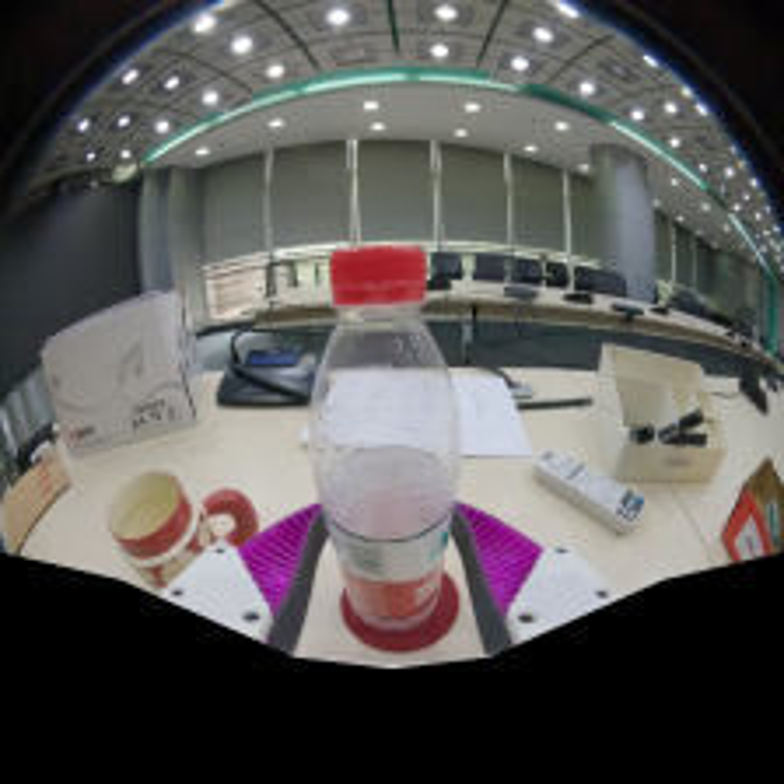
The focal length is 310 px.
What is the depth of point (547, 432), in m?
0.393
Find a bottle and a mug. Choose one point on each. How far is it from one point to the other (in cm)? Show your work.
Bottle: at (386, 425), depth ~ 9.9 cm
Mug: at (152, 519), depth ~ 14.0 cm
Difference in the image plane ~ 17.7 cm
Depth difference = 14.0 - 9.9 = 4.1 cm
Distance = sqrt(difference in the image plane**2 + depth difference**2) = sqrt(17.7**2 + 4.1**2) = 18.2 cm
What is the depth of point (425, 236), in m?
4.570
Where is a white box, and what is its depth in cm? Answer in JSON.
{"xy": [631, 386], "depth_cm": 31.6}
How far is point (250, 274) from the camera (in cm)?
444.0
